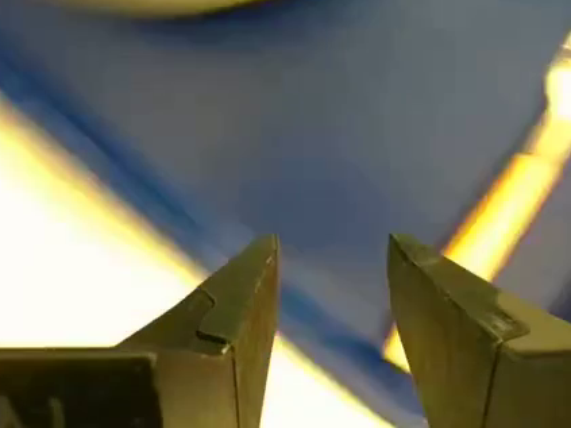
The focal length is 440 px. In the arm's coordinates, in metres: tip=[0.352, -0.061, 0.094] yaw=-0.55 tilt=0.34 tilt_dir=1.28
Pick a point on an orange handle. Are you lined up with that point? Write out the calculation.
Orange handle: at (554, 145)
Spot straight below the gripper: (342, 217)
Error right in the picture ~ 0.099 m
Error up in the picture ~ 0.035 m
Picture right, in the arm's axes = (cos(yaw), sin(yaw)) = (cos(-0.55), sin(-0.55)) = (0.853, -0.523)
Picture up, in the arm's axes = (-sin(yaw), cos(yaw)) = (0.523, 0.853)
Move = error right * picture right + error up * picture up = 0.099 * (0.853, -0.523) + 0.035 * (0.523, 0.853) = (0.103, -0.022) m
New position = tip + move = (0.352, -0.061) + (0.103, -0.022) = (0.455, -0.083) m
Length of the move = sqrt(0.103**2 + (-0.022)**2) = 0.105 m
Lined up (within 0.02 m)? 0.105 >= 0.02, so no
